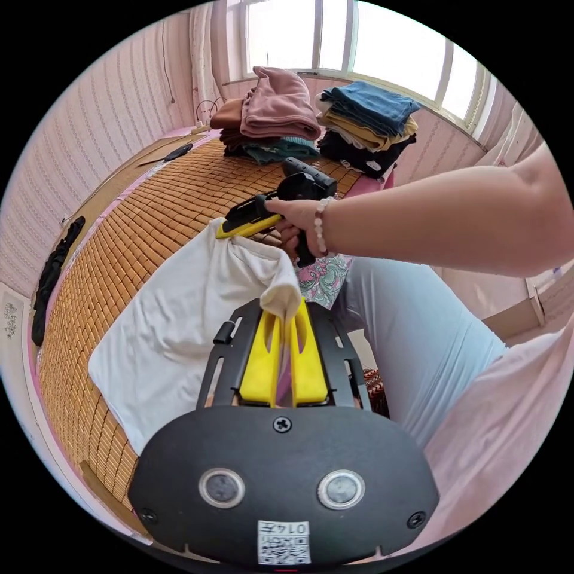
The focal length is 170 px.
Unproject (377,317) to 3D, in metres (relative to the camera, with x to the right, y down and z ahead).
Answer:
(0.129, 0.037, 0.228)

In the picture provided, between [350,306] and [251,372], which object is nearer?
[251,372]

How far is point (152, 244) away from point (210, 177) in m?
0.273

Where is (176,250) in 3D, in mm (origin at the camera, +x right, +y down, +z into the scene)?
(-245, -90, 310)

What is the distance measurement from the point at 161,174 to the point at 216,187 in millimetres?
380

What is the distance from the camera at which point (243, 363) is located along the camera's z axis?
0.070 m

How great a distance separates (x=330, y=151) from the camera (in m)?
0.427

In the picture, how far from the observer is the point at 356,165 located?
0.410 meters

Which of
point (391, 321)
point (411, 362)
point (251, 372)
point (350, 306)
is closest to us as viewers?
point (251, 372)

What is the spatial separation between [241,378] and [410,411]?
0.745 feet

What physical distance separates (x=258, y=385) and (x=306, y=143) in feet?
2.014

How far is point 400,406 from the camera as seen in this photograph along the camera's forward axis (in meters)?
0.168

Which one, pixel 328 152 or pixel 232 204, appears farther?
pixel 328 152

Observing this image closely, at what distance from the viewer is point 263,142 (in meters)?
0.393

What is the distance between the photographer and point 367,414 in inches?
1.85

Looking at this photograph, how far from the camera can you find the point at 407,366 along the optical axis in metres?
0.172

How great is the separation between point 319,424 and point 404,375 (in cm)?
20.0

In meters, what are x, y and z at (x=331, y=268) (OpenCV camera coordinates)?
(0.075, -0.043, 0.300)

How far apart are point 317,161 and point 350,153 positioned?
11.1 cm

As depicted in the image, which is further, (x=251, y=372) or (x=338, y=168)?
(x=338, y=168)

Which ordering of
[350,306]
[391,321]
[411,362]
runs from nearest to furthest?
[411,362] < [391,321] < [350,306]

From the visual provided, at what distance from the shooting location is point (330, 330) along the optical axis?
0.292 feet

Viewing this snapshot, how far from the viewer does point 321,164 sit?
1.434ft
